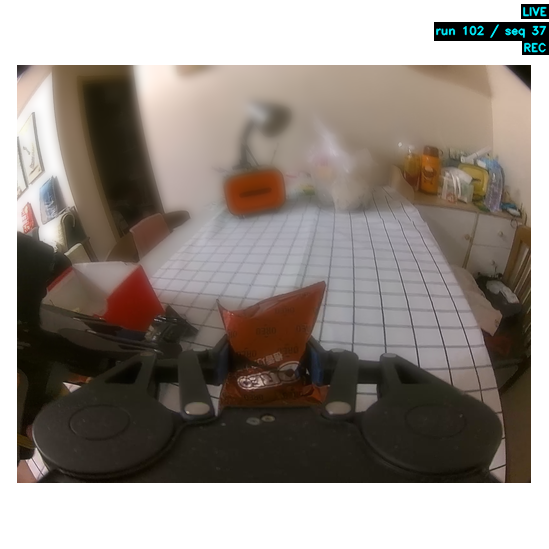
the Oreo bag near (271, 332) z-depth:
114 mm.
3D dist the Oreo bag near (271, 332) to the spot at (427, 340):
286 mm.
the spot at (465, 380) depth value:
214 mm.
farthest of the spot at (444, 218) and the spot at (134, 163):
The spot at (134, 163).
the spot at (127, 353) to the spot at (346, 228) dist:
581 mm.
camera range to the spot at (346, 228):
595 mm.
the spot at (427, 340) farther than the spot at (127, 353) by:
147 mm.
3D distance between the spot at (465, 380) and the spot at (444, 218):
677 mm.
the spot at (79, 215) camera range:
1502 mm.
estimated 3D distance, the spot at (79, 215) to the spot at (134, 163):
1411 mm.
